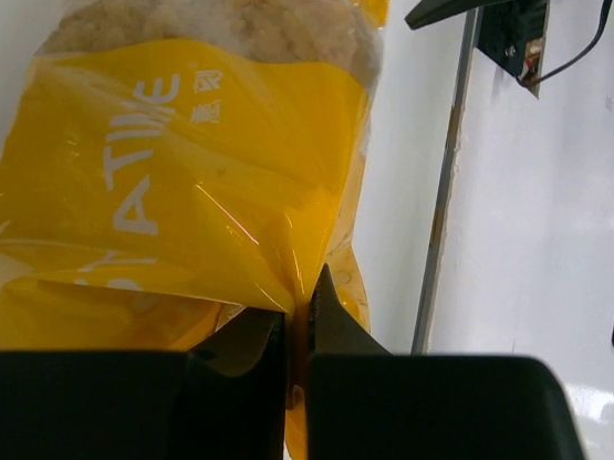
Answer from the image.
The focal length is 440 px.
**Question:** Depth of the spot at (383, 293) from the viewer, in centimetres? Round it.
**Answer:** About 37 centimetres

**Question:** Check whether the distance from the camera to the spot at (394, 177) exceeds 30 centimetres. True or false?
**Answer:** True

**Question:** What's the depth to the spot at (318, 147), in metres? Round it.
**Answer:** About 0.12 metres

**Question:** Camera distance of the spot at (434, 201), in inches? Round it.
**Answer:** About 16 inches

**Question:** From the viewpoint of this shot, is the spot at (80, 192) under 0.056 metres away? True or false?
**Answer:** False

